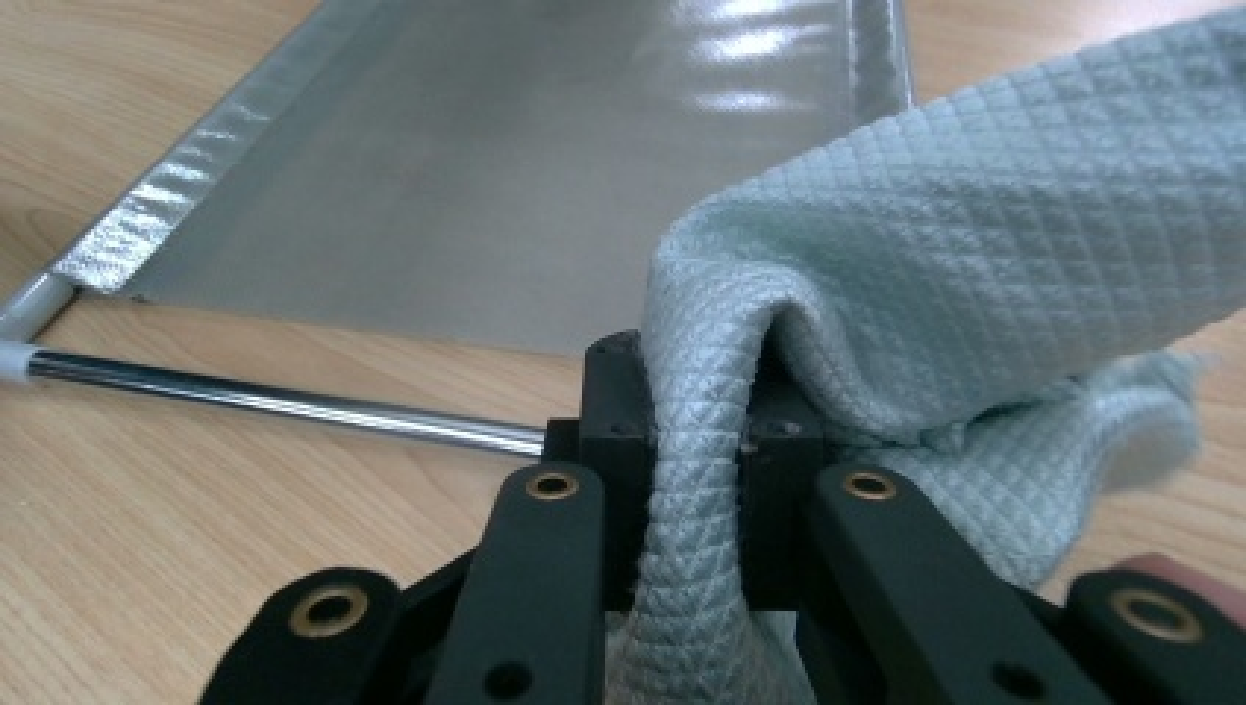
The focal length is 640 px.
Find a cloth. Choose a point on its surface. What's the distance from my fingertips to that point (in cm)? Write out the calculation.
Where the fingertips would meet: at (672, 389), depth ~ 11.2 cm
Cloth: at (997, 242), depth ~ 7.6 cm
Ahead = object depth - fingertip depth = 7.6 - 11.2 = -3.6 cm
Right of the fingertips ~ 3.6 cm
Down from the fingertips ~ -2.0 cm
Total distance = sqrt(ahead**2 + right**2 + down**2) = sqrt((-3.6)**2 + 3.6**2 + (-2.0)**2) = 5.5 cm
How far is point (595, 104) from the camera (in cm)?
25.1
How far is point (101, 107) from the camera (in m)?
0.27
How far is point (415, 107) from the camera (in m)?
0.26
